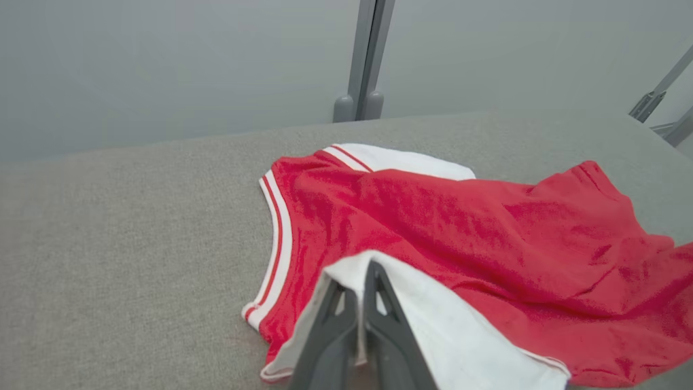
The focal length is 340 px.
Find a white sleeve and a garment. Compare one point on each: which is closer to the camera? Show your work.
White sleeve: pixel (366, 158), depth ≈ 33.2 cm
Garment: pixel (611, 302), depth ≈ 24.8 cm
Depths: 24.8 < 33.2
Answer: garment
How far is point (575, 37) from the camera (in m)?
0.751
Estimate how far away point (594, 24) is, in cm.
73.1
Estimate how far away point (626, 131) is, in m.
0.545
